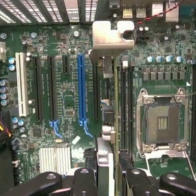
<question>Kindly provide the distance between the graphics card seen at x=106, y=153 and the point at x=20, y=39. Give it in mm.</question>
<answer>About 209 mm</answer>
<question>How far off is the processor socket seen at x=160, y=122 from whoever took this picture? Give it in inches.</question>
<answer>About 11.5 in</answer>
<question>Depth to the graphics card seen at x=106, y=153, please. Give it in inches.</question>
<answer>About 5.5 in</answer>
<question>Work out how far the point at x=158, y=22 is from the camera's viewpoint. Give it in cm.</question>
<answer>About 27.2 cm</answer>
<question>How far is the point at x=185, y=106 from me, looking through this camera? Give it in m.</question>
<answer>About 0.293 m</answer>
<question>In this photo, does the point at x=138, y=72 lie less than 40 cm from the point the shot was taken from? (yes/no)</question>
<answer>Yes</answer>
